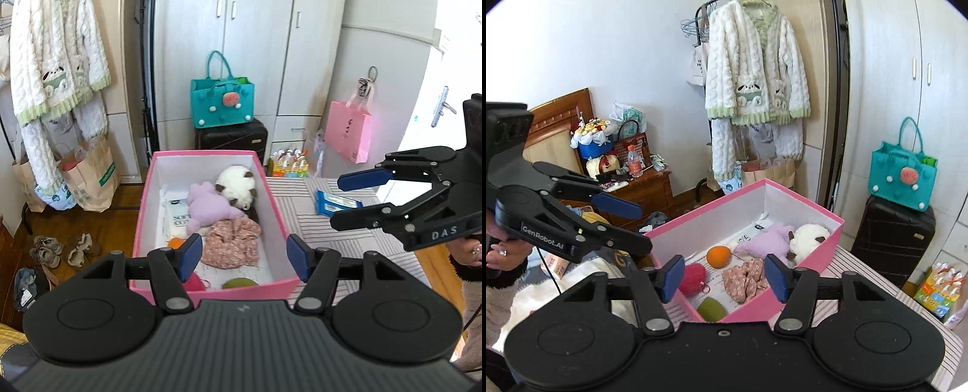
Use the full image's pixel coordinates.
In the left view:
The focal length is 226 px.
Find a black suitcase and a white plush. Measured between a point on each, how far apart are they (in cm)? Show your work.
Black suitcase: pixel (232, 139), depth ≈ 105.3 cm
White plush: pixel (237, 185), depth ≈ 42.6 cm
Offset in the image plane ≈ 22.6 cm
Depth offset = 105.3 - 42.6 = 62.7 cm
Straight-line distance = √(offset in the image plane² + depth offset²) = √(22.6² + 62.7²) = 66.6 cm
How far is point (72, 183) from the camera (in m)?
0.864
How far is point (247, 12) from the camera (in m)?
0.856
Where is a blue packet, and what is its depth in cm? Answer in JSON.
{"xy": [334, 204], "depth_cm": 50.5}
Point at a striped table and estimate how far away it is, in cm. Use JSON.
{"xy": [301, 223], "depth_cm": 46.4}
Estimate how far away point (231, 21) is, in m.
0.874
